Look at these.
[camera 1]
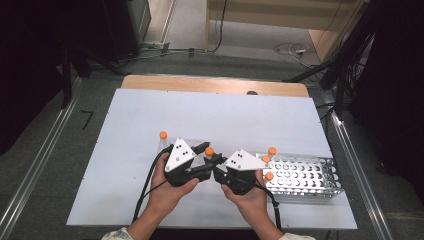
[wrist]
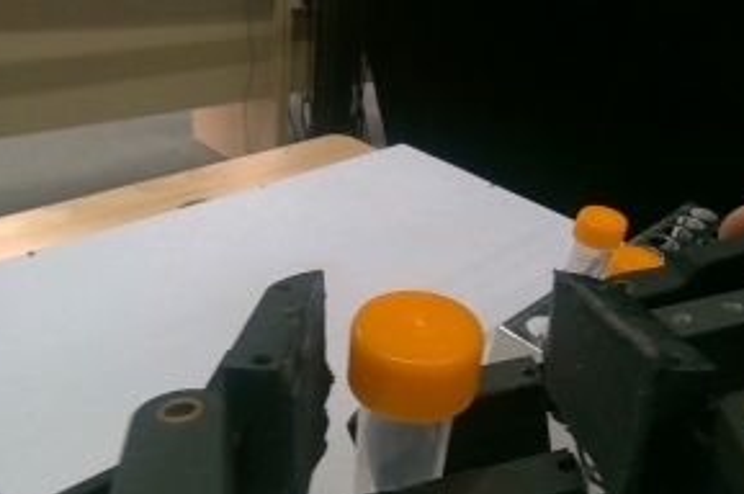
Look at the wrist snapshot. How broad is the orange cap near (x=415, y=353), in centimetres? 2.0 centimetres.
